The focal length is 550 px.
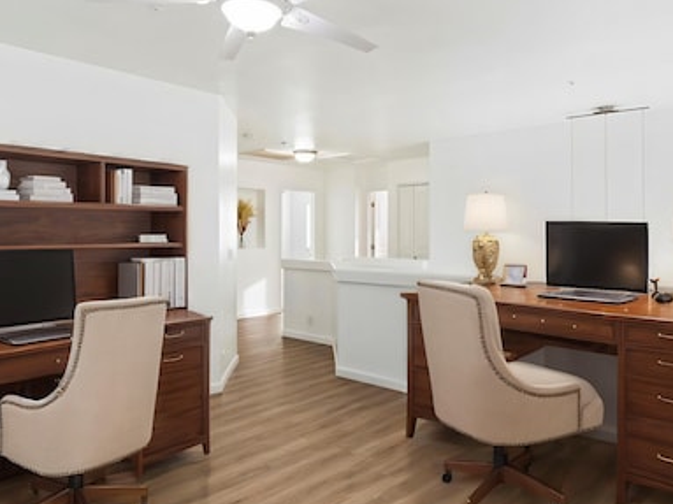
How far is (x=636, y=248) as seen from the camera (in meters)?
3.22

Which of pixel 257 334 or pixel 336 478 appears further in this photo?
pixel 257 334

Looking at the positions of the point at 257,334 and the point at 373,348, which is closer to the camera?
the point at 373,348

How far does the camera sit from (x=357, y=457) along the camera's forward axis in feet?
10.5

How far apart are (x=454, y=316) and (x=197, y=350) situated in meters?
1.49

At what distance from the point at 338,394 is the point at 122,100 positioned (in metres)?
2.68

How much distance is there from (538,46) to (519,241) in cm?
242

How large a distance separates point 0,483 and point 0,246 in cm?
125

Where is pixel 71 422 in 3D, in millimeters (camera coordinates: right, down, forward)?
(-1051, 678, 2207)

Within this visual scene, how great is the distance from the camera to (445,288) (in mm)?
2572

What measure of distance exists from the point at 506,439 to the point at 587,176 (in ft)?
9.85

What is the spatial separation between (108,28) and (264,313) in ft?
20.7

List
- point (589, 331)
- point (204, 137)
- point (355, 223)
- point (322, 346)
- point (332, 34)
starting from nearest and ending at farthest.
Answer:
point (332, 34) < point (589, 331) < point (204, 137) < point (322, 346) < point (355, 223)

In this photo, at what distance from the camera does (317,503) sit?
8.77ft

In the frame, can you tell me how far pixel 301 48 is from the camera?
3.12m

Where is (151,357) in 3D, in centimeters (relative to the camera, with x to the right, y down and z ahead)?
(-81, 46, 243)

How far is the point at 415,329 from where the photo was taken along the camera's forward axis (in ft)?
11.5

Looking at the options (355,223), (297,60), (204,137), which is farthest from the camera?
(355,223)

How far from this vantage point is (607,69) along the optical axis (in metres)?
3.39

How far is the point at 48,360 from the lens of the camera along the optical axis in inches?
102

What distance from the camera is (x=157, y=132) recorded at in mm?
3882

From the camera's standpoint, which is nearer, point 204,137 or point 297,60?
point 297,60

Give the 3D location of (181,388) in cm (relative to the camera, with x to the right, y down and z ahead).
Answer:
(-86, 77, 310)
